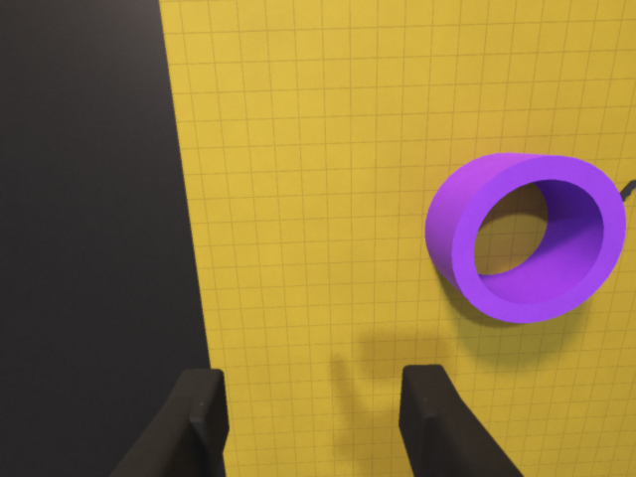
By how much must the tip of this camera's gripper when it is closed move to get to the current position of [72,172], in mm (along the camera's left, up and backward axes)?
(714, 231, -909)

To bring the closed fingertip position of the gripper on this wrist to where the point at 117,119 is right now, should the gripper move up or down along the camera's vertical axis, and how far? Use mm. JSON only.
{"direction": "up", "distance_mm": 371}

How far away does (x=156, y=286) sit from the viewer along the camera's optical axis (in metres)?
1.10

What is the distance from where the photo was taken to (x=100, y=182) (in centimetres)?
100.2

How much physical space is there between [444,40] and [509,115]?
65 mm

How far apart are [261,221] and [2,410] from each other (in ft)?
5.18

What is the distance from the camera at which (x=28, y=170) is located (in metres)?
0.99

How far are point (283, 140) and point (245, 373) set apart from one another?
18.2 cm

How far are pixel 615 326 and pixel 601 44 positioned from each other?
8.18 inches

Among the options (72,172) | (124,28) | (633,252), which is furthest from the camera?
(72,172)

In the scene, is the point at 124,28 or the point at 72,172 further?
the point at 72,172

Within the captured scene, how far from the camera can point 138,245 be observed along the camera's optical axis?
105.8 centimetres

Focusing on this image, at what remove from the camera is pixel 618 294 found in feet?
0.86

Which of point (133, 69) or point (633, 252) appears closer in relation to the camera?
point (633, 252)

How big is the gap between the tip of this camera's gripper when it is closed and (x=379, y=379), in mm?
215

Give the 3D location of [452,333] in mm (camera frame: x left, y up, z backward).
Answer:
(-106, -75, -268)

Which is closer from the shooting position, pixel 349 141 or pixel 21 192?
pixel 349 141

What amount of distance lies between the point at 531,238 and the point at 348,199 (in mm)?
137

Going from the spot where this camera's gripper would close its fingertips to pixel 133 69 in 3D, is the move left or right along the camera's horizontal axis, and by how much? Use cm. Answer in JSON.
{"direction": "left", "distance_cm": 49.7}

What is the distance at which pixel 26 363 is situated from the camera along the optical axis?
3.806ft

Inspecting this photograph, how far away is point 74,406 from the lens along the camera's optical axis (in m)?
1.21

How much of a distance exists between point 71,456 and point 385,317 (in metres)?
1.59

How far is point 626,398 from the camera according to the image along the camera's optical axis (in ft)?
0.95

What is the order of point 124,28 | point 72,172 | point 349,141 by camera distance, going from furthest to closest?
1. point 72,172
2. point 124,28
3. point 349,141

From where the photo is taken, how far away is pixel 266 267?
249mm

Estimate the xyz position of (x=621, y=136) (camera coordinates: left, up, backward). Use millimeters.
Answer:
(-205, 69, -230)

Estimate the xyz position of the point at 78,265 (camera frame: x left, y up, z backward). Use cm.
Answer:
(75.3, -8.6, -107.0)
